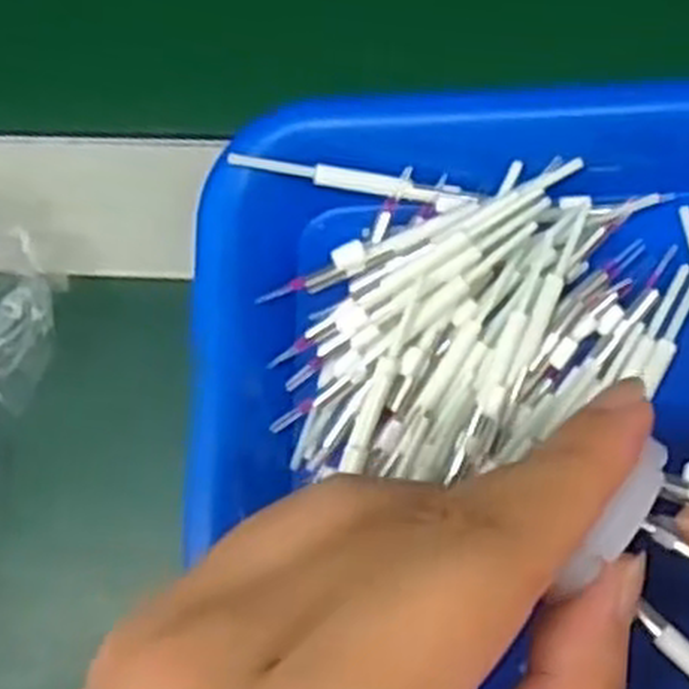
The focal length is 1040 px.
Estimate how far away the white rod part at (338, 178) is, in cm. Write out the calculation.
Opposite edges: (227, 153), (474, 201)
Actual span ≈ 6.4 cm
Span in pixels = √((474 − 227)² + (201 − 153)²) = 252 px
Depth = focal length × actual span / span in pixels = 1040 × 6.4 / 252 = 26.4 cm
